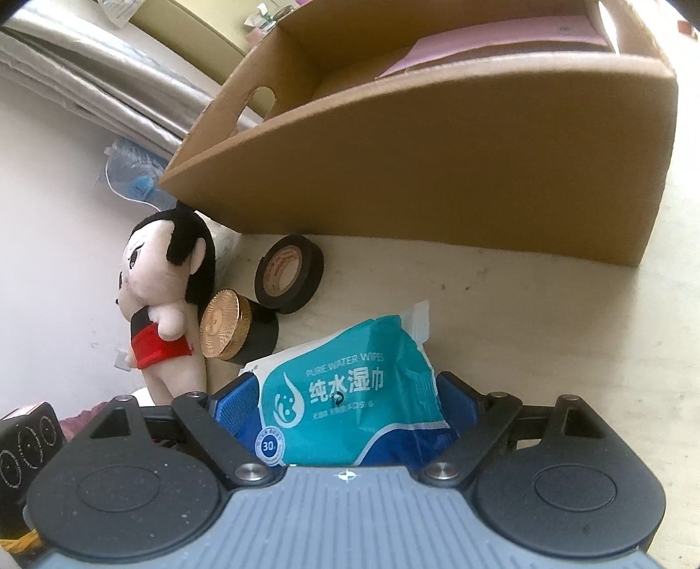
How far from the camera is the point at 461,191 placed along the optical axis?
0.138 metres

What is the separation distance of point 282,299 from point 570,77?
0.233 m

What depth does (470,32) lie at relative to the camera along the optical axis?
0.762ft

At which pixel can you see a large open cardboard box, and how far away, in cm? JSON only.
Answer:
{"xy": [438, 175], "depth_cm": 13.3}

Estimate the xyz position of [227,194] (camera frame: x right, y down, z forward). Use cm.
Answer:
(-10.1, -8.7, 24.5)

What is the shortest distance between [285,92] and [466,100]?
360mm

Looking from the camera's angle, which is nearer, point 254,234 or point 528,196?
point 528,196

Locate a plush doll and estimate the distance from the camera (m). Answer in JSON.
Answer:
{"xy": [162, 307], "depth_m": 0.278}

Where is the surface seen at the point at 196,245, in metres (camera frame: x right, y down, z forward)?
(-0.152, -0.055, 0.296)

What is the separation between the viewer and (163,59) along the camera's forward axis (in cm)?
86.7

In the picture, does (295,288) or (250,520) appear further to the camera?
(295,288)

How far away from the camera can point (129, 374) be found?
124.2 centimetres

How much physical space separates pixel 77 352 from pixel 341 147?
1.511 m

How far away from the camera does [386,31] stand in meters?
0.290

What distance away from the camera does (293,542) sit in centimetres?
4.0

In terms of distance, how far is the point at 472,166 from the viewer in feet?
0.385

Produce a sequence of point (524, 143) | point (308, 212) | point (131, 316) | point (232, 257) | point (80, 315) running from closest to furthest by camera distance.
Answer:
point (524, 143) < point (308, 212) < point (131, 316) < point (232, 257) < point (80, 315)

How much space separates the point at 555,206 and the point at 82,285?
1501 millimetres

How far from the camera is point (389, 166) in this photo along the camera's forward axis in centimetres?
14.0

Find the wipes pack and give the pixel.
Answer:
[350,394]
